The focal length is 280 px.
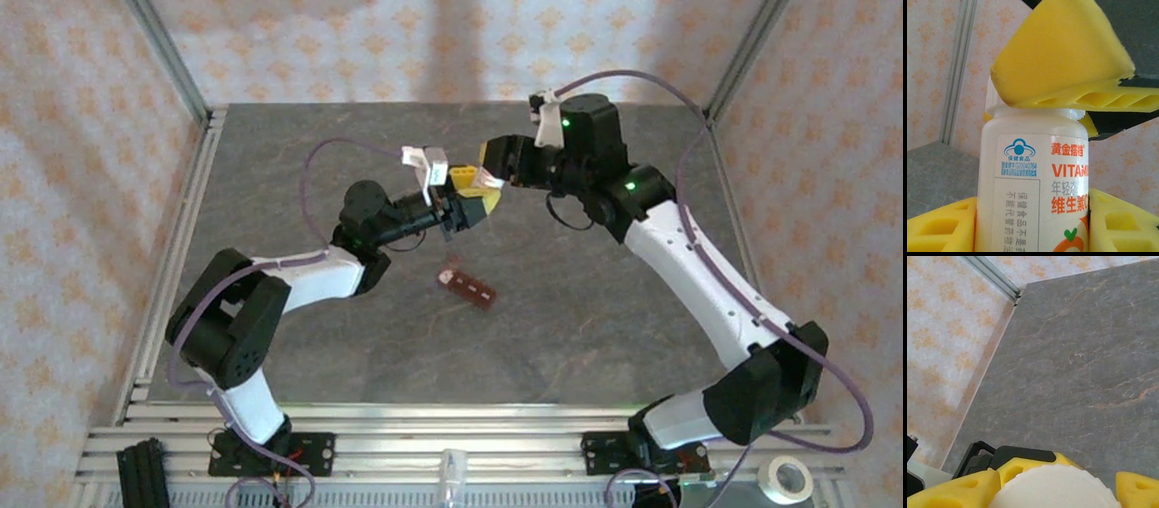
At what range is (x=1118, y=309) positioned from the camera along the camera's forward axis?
52.7cm

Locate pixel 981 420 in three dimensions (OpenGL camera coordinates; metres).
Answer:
(-0.122, -0.093, -0.675)

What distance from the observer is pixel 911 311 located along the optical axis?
696 millimetres

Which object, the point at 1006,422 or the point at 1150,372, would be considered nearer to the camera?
the point at 1150,372

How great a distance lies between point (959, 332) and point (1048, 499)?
2.476ft

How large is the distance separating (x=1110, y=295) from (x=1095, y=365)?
0.537 feet

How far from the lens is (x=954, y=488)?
79 mm

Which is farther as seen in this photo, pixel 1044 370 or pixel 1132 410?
pixel 1044 370

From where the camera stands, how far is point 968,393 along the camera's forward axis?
2.643 ft

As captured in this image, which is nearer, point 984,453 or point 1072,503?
point 1072,503

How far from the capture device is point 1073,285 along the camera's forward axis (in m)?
0.656

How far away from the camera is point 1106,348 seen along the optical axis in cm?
50.6

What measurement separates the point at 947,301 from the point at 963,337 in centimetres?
10.2

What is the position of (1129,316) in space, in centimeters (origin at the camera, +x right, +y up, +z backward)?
(18.0, 12.3, -50.2)

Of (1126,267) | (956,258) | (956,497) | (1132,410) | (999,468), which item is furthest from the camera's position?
(956,258)

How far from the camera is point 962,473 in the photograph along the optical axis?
0.568 feet

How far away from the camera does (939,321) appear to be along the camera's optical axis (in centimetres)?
74.4

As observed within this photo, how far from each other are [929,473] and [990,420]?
1.596 feet

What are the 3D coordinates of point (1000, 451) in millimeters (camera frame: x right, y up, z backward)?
(-18, -40, -161)

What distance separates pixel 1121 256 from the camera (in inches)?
21.79

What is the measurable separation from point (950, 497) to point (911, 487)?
7.2 centimetres

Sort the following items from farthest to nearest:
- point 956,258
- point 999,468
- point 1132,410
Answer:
point 956,258, point 1132,410, point 999,468

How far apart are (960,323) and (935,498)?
754 millimetres
